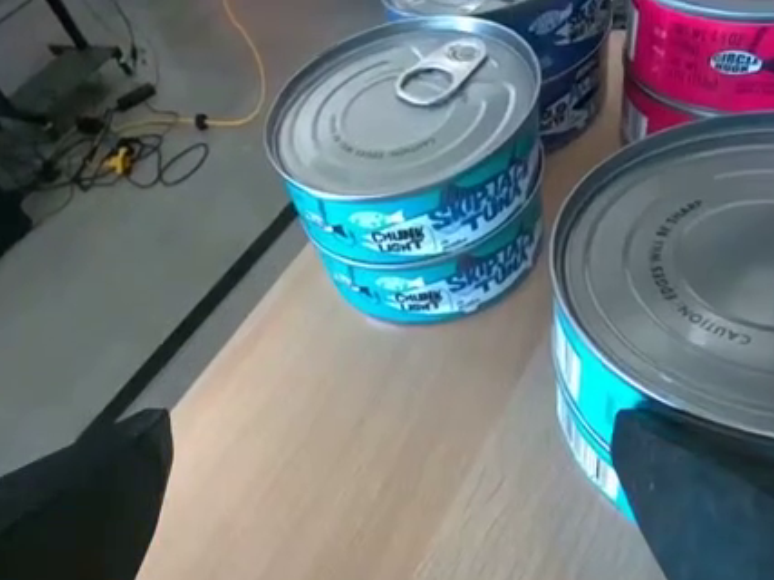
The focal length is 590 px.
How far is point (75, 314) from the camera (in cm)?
190.8
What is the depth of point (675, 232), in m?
0.126
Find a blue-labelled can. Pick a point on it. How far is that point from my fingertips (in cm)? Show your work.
Where the fingertips would meet: at (396, 432), depth ≈ 11.0 cm
Blue-labelled can: at (432, 290), depth ≈ 18.6 cm
Ahead = object depth − fingertip depth = 18.6 − 11.0 = 7.6 cm
Right of the fingertips ≈ 1.8 cm
Down from the fingertips ≈ -3.1 cm
Straight-line distance = √(ahead² + right² + down²) = √(7.6² + 1.8² + (-3.1)²) = 8.4 cm
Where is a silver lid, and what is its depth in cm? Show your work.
Pixel: (412, 98)
Edge pixels: (267, 139), (539, 74)
Span in pixels = √((539 − 267)² + (139 − 74)²) = 280 px
True span ≈ 8.2 cm
Distance from the camera = focal length × true span / span in pixels = 590 × 8.2 / 280 = 17.3 cm
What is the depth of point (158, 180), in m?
2.215
